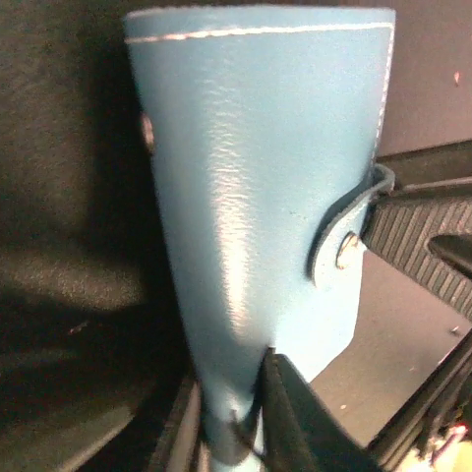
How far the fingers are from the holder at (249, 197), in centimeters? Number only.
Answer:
4.8
